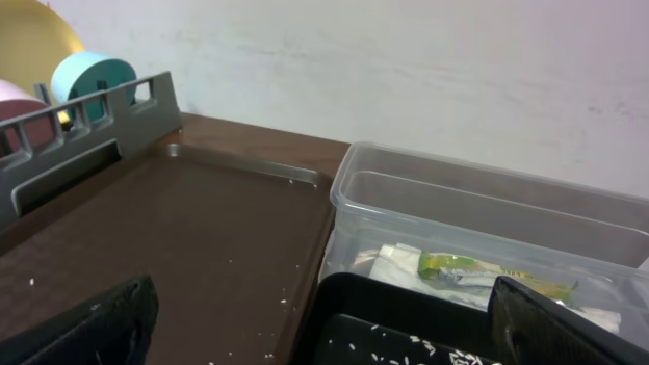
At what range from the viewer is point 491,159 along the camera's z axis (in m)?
0.58

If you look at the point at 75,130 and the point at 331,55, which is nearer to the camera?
the point at 75,130

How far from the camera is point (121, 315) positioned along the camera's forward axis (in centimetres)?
7.9

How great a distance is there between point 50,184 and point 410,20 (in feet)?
1.73

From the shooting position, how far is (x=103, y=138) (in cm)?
44.2

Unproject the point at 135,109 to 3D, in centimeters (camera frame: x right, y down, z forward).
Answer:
(-27.9, -10.8, 49.0)

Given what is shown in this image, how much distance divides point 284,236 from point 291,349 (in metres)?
0.14

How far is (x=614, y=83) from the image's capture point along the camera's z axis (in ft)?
1.62

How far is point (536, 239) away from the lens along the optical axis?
374 millimetres

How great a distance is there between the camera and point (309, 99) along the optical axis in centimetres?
60.7

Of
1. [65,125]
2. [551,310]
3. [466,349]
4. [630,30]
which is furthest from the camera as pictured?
[630,30]

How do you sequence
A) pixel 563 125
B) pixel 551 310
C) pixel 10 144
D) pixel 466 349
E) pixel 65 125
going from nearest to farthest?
pixel 551 310 < pixel 466 349 < pixel 10 144 < pixel 65 125 < pixel 563 125

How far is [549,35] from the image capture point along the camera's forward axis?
483 mm

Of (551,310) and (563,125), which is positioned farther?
(563,125)

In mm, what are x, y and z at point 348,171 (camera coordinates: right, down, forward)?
(24, -11, 336)

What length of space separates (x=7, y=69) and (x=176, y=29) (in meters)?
0.25

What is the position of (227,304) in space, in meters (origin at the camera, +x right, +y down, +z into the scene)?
(-0.084, 0.105, 0.289)

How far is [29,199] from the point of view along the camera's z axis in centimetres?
36.0

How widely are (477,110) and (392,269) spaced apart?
361 mm

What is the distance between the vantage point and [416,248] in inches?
12.47

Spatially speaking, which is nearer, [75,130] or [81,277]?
[81,277]

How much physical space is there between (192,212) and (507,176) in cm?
35.1

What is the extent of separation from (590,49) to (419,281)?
438 mm
